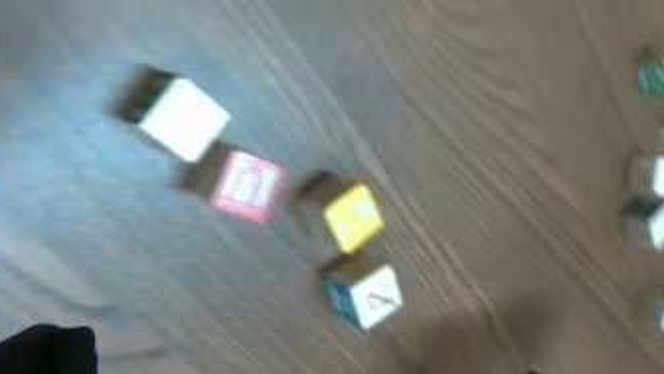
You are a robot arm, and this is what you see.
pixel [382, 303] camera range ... 39 cm.
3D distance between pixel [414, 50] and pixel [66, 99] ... 20 cm.
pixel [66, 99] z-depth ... 30 cm.
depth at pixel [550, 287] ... 52 cm.
